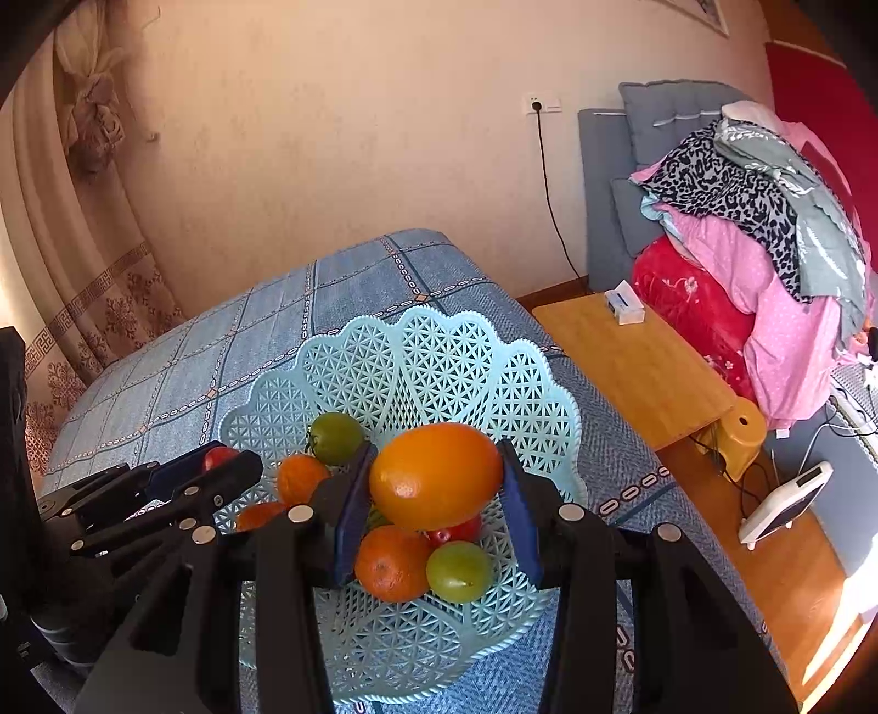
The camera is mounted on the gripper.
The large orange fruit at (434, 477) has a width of 4.2 centimeters.
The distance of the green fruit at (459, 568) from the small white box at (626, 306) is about 98.4 centimeters.
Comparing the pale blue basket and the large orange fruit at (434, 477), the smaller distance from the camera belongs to the large orange fruit.
